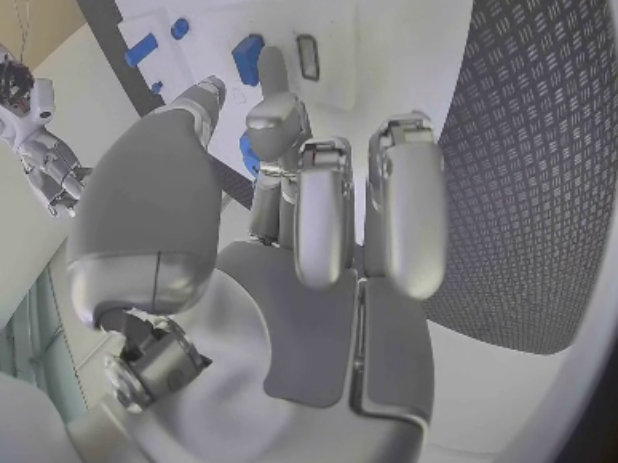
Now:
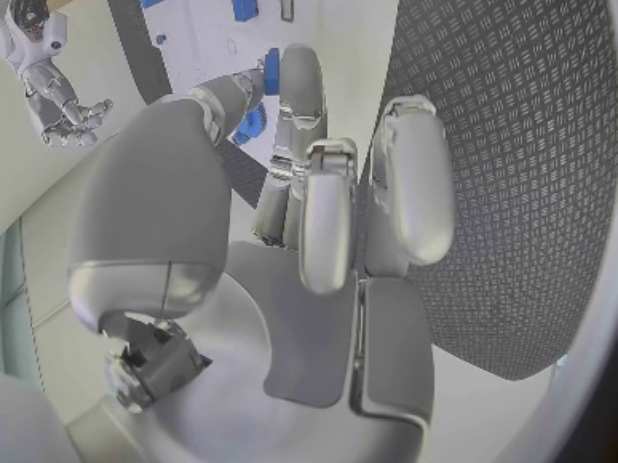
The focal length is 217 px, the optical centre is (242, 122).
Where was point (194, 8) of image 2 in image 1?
[189, 58]
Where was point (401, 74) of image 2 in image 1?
[454, 131]
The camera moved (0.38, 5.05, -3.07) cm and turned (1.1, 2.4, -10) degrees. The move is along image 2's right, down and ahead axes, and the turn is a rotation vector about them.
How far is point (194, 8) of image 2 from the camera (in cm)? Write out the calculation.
In image 1: (189, 58)
Lens distortion: too large to triangulate
Depth ≈ 24.8 cm
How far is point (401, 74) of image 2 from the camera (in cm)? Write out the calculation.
In image 1: (454, 131)
Lens distortion: too large to triangulate
Depth ≈ 11.9 cm
